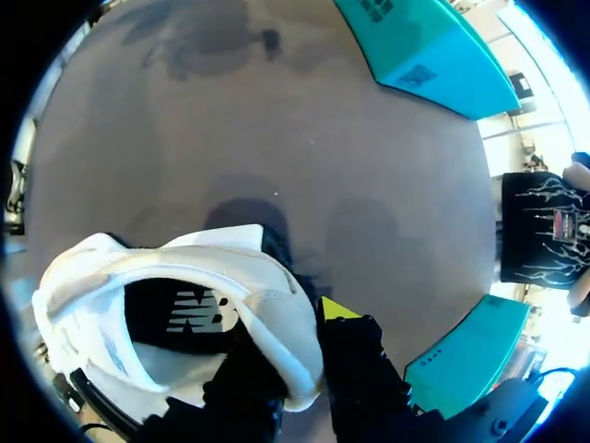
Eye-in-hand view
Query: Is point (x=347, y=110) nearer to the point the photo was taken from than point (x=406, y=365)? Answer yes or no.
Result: yes
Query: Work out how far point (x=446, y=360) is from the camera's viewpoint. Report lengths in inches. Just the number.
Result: 7.6
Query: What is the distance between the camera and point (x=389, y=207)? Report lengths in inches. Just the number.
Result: 7.5
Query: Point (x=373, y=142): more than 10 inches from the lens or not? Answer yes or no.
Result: no
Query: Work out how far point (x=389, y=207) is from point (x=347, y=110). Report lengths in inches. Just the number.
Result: 4.4
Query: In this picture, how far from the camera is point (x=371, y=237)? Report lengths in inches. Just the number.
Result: 7.3
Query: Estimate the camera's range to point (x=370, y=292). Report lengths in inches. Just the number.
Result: 7.4
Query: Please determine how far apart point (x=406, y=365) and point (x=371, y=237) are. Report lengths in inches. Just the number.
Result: 9.0
